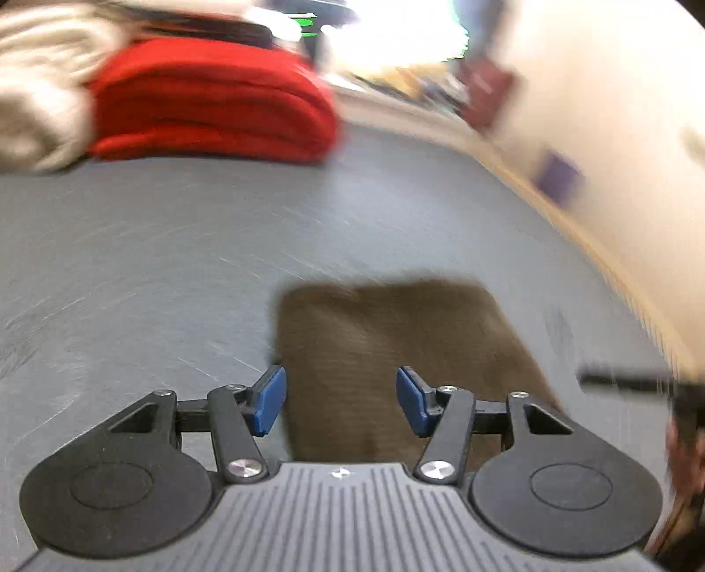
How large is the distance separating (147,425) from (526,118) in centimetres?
182.1

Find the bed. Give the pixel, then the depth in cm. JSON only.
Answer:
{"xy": [176, 263], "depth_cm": 38.4}

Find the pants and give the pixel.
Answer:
(396, 352)

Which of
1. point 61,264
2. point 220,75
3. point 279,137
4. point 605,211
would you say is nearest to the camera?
point 61,264

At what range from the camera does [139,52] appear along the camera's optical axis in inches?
17.22

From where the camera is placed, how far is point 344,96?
43.13 inches

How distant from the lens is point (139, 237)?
40.0 cm

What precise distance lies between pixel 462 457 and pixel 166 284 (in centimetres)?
37.9

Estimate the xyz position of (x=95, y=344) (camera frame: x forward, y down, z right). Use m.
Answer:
(0.265, 0.054, -0.255)

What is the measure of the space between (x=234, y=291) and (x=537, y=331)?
0.48m

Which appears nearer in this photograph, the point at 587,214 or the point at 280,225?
the point at 280,225

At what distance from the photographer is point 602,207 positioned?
1073 millimetres

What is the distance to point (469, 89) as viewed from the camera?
1296mm

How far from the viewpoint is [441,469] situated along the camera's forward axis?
0.06 metres

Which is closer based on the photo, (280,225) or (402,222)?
(280,225)

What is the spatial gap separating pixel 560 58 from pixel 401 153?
1156 mm

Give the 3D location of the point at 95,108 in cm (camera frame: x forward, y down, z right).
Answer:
(45.2, -38.7, -51.4)

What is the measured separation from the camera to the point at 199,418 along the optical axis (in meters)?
0.09

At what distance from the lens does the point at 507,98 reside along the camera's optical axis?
1163 mm
